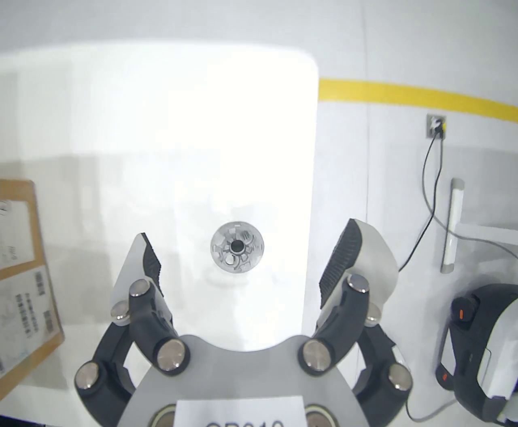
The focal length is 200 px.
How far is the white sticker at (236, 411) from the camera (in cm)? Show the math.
Real span ≈ 3.1 cm
Edges: (175, 411), (304, 411)
Span in pixels = 304 − 175 = 129 px
Distance from the camera = focal length × real span ÷ span in pixels = 200 × 3.1 ÷ 129 = 4.8 cm
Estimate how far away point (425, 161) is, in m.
0.853
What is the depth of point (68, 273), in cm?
25.0
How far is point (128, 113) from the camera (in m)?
0.234
